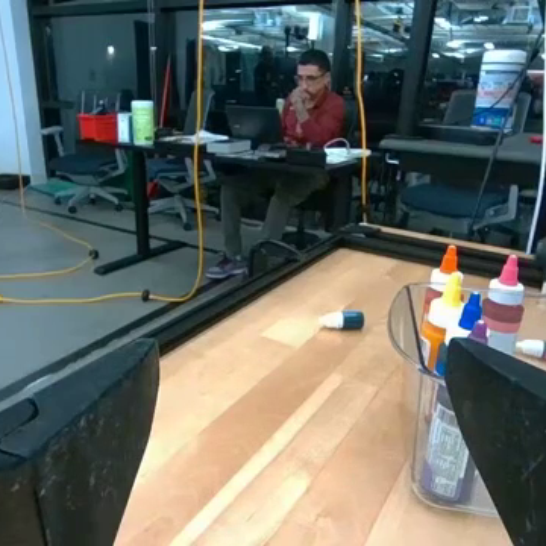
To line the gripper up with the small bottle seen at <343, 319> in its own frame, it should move 0.079 m to the right and 0.174 m down.
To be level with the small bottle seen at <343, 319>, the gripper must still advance 0.402 m.
